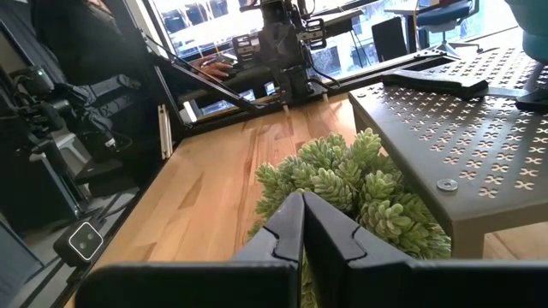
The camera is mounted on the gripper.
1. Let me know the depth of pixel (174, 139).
77.9 cm
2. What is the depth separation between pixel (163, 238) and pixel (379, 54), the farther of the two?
287.1 cm
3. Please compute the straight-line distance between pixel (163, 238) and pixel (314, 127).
35.9 cm
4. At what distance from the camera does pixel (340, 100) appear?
68.9 cm
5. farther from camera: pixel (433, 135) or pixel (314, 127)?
pixel (314, 127)
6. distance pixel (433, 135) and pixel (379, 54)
347.9 cm
